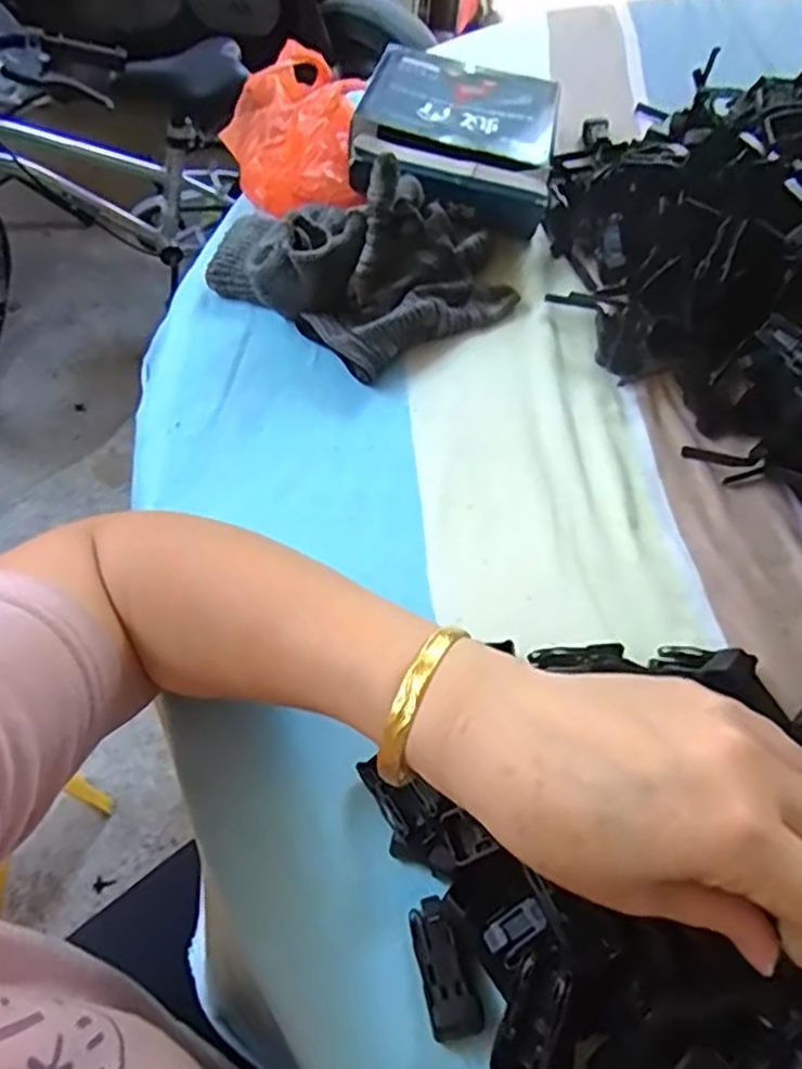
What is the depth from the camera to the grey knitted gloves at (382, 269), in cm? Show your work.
Edges: (207, 269), (518, 302)
Real size across the view ≈ 20.0 cm
Apparent size = √((518 - 207)² + (302 - 269)²) = 313 px
Focal length ≈ 740 px
Distance = focal length · real size / apparent size = 740 · 20.0 / 313 = 47.3 cm
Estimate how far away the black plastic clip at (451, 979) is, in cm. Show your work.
Edges: (431, 897), (464, 1039)
Real size across the view ≈ 5.8 cm
Apparent size = √((464 - 431)² + (1039 - 897)²) = 146 px
Distance = focal length · real size / apparent size = 740 · 5.8 / 146 = 29.4 cm
